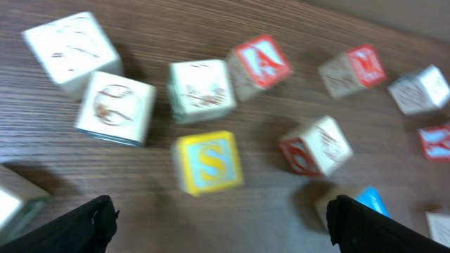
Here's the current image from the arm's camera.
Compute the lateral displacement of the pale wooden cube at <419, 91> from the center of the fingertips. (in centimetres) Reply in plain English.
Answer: Compared with the fingertips, the pale wooden cube at <419, 91> sits off to the side by 18.4 cm to the right.
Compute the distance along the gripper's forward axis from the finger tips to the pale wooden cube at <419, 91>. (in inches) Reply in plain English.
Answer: The remaining forward travel before the fingers are even with the pale wooden cube at <419, 91> is 5.4 in.
